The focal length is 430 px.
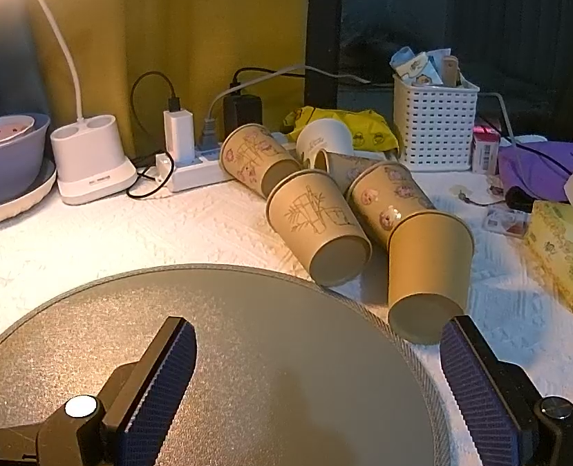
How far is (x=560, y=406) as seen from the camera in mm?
70

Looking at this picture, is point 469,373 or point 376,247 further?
point 376,247

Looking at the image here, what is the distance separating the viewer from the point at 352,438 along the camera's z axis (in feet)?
0.712

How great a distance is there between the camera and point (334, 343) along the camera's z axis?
28.4cm

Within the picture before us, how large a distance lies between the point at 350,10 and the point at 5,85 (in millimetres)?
545

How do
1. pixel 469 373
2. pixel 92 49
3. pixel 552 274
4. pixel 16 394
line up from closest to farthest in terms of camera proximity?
pixel 469 373 → pixel 16 394 → pixel 552 274 → pixel 92 49

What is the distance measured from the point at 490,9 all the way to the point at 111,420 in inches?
37.15

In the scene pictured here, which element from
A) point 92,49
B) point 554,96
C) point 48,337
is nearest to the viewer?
point 48,337

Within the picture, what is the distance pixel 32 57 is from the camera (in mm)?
448

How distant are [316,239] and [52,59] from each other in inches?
16.46

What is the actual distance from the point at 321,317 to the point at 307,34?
386 mm

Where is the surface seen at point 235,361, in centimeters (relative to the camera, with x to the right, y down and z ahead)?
(-3.4, 8.5, 27.0)

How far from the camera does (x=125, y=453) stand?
2.77 inches

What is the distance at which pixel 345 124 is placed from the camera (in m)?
0.533

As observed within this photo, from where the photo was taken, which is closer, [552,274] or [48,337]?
[48,337]

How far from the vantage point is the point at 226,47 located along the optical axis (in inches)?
19.77

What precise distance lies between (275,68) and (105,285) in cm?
35.4

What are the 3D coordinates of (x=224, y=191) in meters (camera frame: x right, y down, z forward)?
(-0.075, -0.050, 0.507)

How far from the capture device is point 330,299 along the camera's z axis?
12.81 inches

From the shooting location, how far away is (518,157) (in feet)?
1.602

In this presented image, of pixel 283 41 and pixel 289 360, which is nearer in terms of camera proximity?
pixel 289 360

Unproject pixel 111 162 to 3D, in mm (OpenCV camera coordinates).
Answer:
(-230, -90, 520)

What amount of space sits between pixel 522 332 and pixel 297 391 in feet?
0.573
